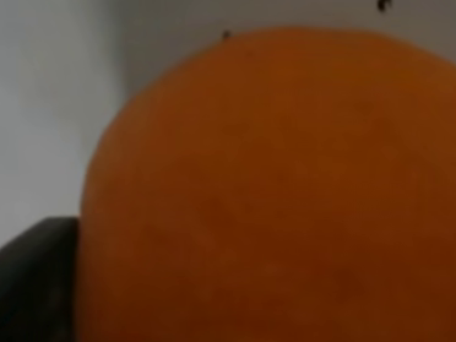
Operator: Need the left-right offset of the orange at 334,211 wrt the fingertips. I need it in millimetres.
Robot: Best guess: 3 mm left.
